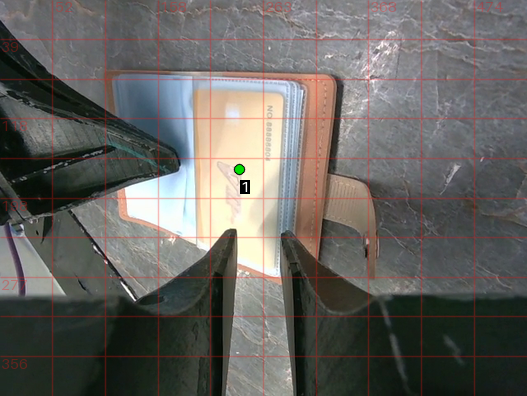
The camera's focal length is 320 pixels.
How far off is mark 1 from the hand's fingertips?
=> 1.5 inches.
